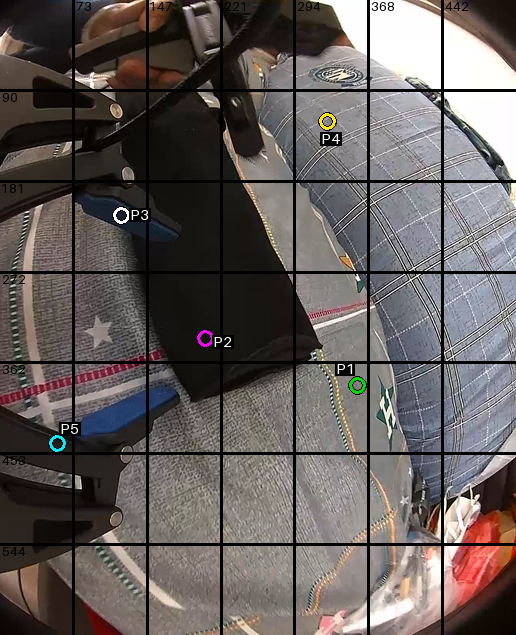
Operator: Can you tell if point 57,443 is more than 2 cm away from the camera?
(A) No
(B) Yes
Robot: B
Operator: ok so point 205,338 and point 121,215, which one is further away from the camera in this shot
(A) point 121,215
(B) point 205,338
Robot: B
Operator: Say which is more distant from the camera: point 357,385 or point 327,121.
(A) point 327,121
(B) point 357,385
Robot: A
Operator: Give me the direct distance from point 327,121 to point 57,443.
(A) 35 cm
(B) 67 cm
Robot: B
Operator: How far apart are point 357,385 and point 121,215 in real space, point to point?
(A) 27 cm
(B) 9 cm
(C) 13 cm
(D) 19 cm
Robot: A
